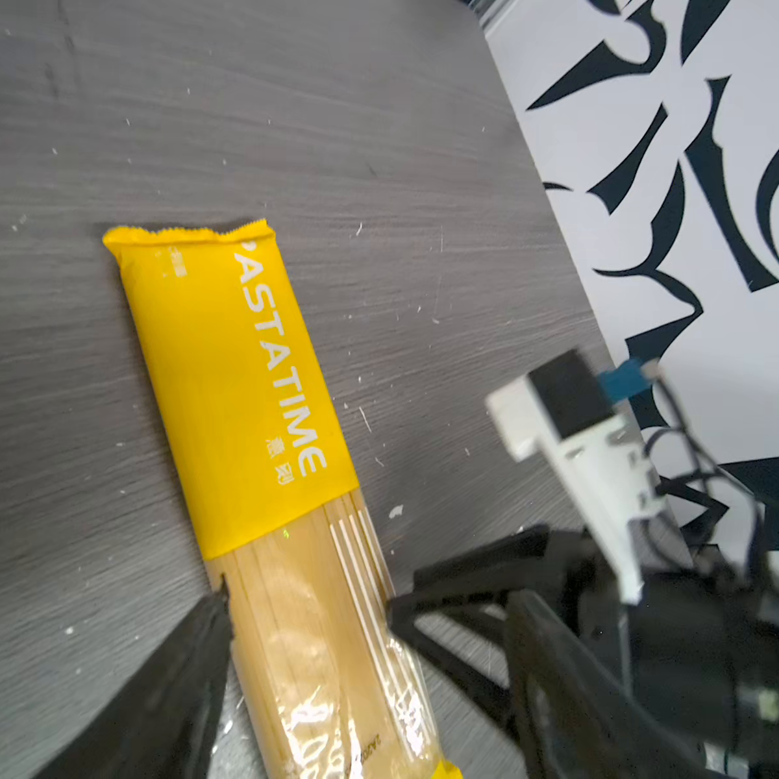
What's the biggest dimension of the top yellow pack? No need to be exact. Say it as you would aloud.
Fourteen centimetres
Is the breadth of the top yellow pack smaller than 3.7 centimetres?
No
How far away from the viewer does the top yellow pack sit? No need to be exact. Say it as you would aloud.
Twenty-one centimetres
